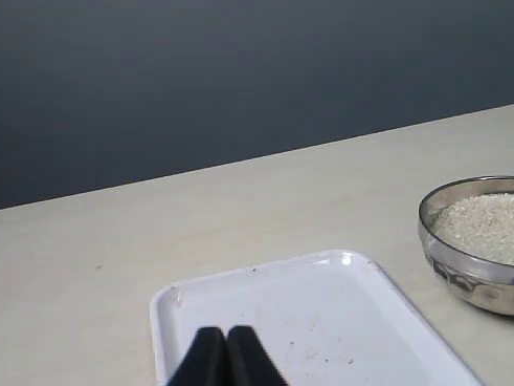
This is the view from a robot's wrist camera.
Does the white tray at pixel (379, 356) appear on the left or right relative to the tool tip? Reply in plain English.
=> Horizontally, the white tray at pixel (379, 356) is offset from the gripper to the right.
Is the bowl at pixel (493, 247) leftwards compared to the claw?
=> No.
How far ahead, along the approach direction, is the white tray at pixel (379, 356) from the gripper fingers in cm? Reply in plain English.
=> The along-axis distance from the fingertips to the white tray at pixel (379, 356) works out to 21.9cm.
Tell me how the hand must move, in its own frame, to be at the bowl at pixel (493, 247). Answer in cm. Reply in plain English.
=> The TCP reaches the bowl at pixel (493, 247) after a tool-frame translation of 22.4cm to the right, 9.3cm down and 29.5cm forward.
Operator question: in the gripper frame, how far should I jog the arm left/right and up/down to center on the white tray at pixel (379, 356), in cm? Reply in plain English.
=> To line the gripper up with the white tray at pixel (379, 356) in its own frame, it should move 11.5cm to the right and 14.7cm down.
